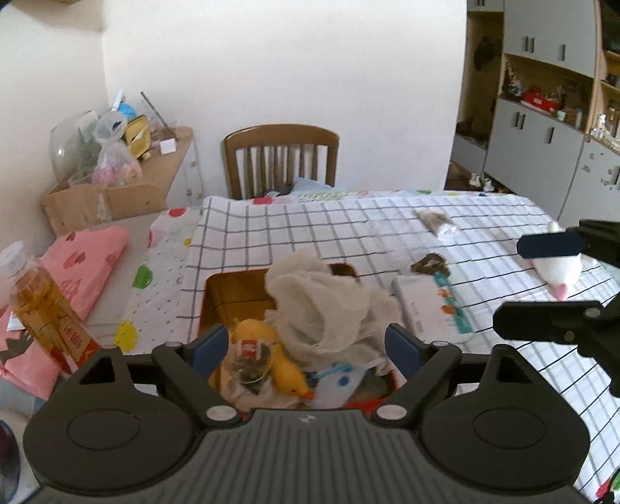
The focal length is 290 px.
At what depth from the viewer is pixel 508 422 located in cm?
4.5

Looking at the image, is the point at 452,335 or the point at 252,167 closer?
the point at 452,335

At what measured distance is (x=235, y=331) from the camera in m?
0.291

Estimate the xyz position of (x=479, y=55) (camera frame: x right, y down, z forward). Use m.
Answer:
(1.862, -2.181, 2.127)

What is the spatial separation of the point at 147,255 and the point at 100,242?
0.107m

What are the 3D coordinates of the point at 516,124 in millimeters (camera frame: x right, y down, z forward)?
(1815, -1161, 1827)

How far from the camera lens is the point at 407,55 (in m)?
0.997

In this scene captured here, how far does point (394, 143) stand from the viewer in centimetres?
126.7

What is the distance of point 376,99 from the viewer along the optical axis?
3.652 feet

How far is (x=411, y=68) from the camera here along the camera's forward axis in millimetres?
1036

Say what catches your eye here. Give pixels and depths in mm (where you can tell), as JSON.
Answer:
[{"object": "crumpled white gauze cloth", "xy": [325, 306], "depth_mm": 281}, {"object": "white plush mouse", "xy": [557, 267]}, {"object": "red-rimmed tin box", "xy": [217, 288], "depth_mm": 342}, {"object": "white tissue pack", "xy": [430, 306], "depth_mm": 346}, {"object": "checked tablecloth", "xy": [348, 228], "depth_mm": 523}, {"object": "red label", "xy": [249, 347], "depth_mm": 249}]

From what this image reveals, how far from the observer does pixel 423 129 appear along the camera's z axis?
1.245m

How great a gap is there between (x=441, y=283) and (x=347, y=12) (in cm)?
111.6

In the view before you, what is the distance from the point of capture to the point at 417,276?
1.295 ft

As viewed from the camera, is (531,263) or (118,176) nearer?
(531,263)

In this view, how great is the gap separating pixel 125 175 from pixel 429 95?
1.295 meters

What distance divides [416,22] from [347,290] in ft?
4.278

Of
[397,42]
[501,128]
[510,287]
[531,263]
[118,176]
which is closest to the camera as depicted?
[510,287]
